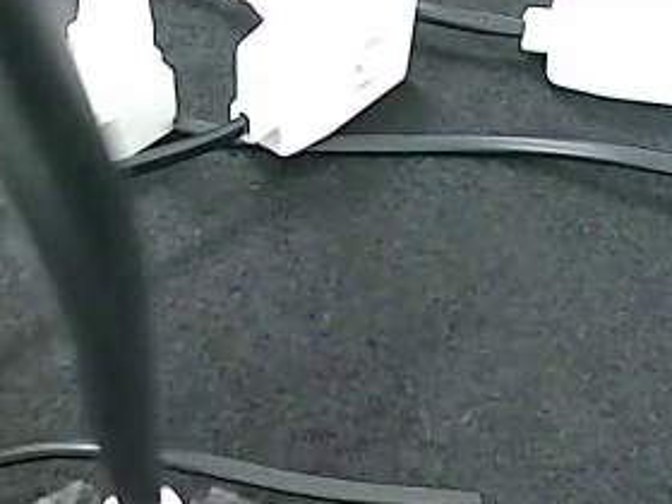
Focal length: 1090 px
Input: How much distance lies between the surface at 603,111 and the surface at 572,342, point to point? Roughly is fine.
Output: It comes to 7 cm.
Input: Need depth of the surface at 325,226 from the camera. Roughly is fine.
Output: Depth: 26 cm.
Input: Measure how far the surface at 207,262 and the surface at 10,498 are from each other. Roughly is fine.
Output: Looks like 7 cm.
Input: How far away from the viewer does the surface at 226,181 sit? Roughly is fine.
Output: The camera is 27 cm from the surface at 226,181.
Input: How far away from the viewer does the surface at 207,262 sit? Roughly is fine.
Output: About 26 cm from the camera.
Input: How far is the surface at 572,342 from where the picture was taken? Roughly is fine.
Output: 25 cm from the camera.
